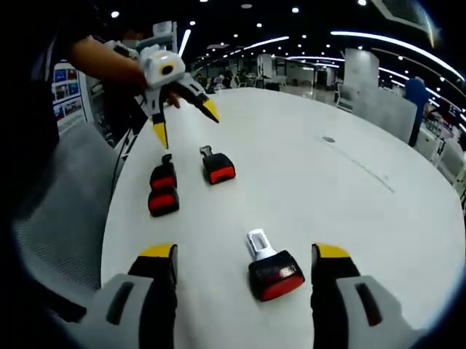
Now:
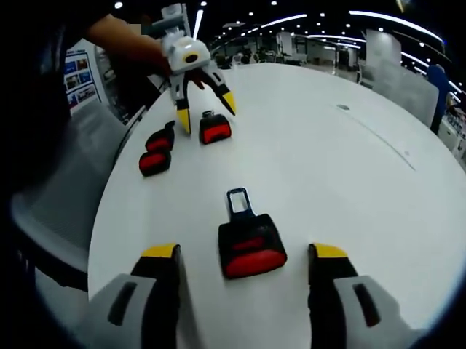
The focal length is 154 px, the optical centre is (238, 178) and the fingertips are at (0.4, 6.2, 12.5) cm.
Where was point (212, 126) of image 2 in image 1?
[217, 168]
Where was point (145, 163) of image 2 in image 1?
[155, 205]
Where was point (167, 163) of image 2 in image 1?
[176, 203]
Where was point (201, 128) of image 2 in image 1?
[206, 168]
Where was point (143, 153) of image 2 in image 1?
[150, 193]
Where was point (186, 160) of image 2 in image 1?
[195, 200]
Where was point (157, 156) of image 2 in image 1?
[167, 197]
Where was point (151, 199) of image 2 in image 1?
[166, 240]
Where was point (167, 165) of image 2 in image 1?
[177, 205]
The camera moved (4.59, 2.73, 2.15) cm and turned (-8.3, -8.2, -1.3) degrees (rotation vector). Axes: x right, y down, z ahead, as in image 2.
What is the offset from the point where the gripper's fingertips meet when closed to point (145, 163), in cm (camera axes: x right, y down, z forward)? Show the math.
In image 1: (155, 205)
Lens distortion: too large to triangulate
Depth ≈ 20.2 cm
Right of the camera ≈ -14.0 cm
Down from the camera ≈ -2.2 cm
From the fingertips = (right, down, depth) − fingertips = (-14.0, -2.2, 20.2) − (0.4, 6.2, 12.5) = (-14.4, -8.4, 7.7) cm
Between the fingers? no
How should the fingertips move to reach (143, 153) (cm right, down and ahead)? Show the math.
In image 1: (150, 193)
Lens distortion: too large to triangulate
Depth ≈ 21.2 cm
Right of the camera ≈ -15.1 cm
Down from the camera ≈ -4.0 cm
From the fingertips = (right, down, depth) − fingertips = (-15.1, -4.0, 21.2) − (0.4, 6.2, 12.5) = (-15.5, -10.2, 8.7) cm
Between the fingers? no
